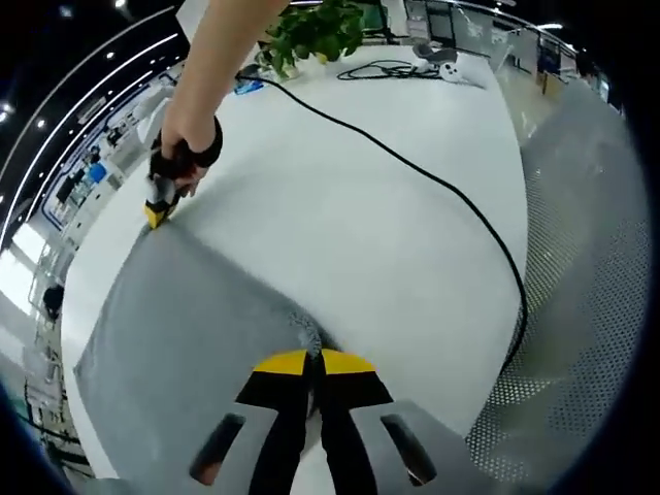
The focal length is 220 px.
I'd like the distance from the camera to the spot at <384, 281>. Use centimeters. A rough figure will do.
15 cm.
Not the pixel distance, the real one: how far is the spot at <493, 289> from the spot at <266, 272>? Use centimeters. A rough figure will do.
18 cm.
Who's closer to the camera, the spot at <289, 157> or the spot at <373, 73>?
The spot at <289, 157>.
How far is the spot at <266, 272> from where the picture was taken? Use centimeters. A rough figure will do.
18 cm.
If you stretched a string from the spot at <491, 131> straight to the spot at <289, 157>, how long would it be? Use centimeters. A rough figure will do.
32 cm.
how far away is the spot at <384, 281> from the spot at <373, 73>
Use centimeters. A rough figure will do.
63 cm.
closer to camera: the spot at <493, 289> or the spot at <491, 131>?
The spot at <493, 289>.
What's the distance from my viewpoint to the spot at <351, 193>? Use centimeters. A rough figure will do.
21 cm.
